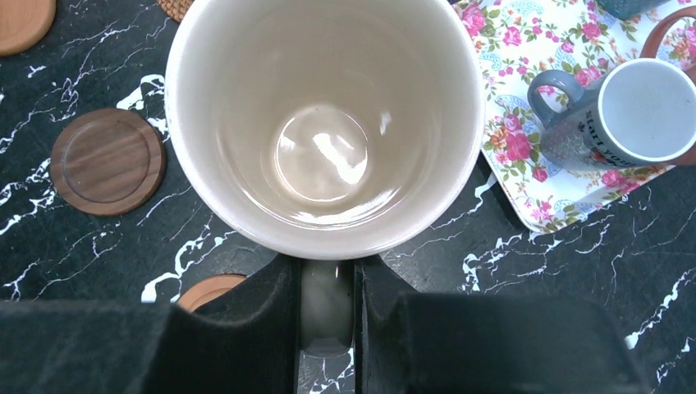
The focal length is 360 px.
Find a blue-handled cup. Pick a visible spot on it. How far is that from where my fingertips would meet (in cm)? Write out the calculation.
Where the fingertips would meet: at (329, 242), depth ≈ 14.9 cm
Blue-handled cup: at (625, 126), depth ≈ 23.6 cm
Forward = object depth - fingertip depth = 23.6 - 14.9 = 8.7 cm
Right of the fingertips ≈ 19.3 cm
Down from the fingertips ≈ -6.7 cm
Straight-line distance = sqrt(forward^2 + right^2 + down^2) = sqrt(8.7^2 + 19.3^2 + (-6.7)^2) = 22.2 cm
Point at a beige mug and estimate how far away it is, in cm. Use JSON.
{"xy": [661, 29], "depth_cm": 26.9}
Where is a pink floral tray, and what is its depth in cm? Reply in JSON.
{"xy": [538, 36], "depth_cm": 32.4}
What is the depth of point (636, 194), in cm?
31.6
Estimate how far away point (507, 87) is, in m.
0.317
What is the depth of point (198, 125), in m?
0.104
